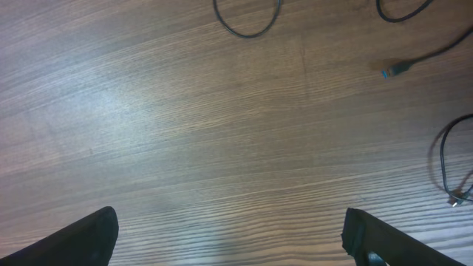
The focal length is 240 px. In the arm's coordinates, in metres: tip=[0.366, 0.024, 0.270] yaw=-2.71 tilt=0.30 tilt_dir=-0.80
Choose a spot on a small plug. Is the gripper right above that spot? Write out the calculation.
Small plug: at (401, 66)
Where the gripper would land: (254, 128)
Offset right in the picture ≈ 0.204 m
Offset up in the picture ≈ 0.091 m
Picture right, in the arm's axes = (cos(yaw), sin(yaw)) = (cos(-2.71), sin(-2.71)) = (-0.908, -0.418)
Picture up, in the arm's axes = (-sin(yaw), cos(yaw)) = (0.418, -0.908)
Move = offset right * picture right + offset up * picture up = 0.204 * (-0.908, -0.418) + 0.091 * (0.418, -0.908) = (-0.147, -0.168) m
Target = tip + move = (0.366, 0.024) + (-0.147, -0.168) = (0.219, -0.144) m
Distance to move = sqrt((-0.147)^2 + (-0.168)^2) = 0.223 m
Lined up (within 0.02 m)? 0.223 >= 0.02, so no
